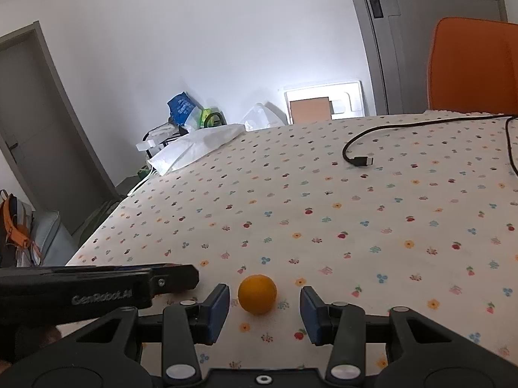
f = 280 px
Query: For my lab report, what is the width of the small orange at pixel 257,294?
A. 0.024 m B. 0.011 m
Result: A
